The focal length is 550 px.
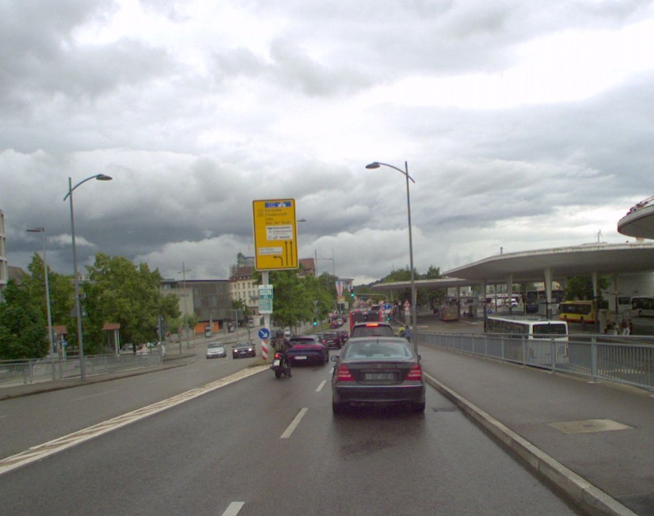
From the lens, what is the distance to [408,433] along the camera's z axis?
7.66 meters

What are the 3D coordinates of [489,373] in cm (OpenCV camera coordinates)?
(450, 315, 1461)

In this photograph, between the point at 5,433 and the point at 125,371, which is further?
the point at 125,371

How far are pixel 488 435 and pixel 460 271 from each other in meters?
49.1

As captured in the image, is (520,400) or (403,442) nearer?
(403,442)

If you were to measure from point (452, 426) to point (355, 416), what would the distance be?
191 centimetres

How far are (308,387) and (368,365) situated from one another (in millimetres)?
5823

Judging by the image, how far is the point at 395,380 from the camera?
9.01 meters

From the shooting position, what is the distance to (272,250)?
29756mm

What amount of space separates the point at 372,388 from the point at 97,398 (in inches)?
375

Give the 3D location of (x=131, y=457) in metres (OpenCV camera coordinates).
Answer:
(-2.40, 2.46, 6.71)

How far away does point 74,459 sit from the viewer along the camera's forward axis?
6.69 m

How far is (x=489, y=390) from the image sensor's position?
1092cm

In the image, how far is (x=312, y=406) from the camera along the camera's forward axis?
10.9 m

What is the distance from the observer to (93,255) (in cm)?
5854

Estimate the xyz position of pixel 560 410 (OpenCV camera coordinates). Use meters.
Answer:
(3.53, 2.28, 7.87)

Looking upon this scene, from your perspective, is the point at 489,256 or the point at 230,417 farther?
the point at 489,256

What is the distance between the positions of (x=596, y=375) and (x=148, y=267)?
2466 inches

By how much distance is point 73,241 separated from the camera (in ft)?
79.2

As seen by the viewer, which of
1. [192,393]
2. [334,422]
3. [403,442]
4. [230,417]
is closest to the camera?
[403,442]

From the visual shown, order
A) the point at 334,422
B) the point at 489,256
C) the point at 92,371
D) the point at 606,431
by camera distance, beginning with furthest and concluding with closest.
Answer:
the point at 489,256
the point at 92,371
the point at 334,422
the point at 606,431

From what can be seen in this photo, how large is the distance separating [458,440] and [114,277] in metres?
58.9

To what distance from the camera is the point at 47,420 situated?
36.8ft
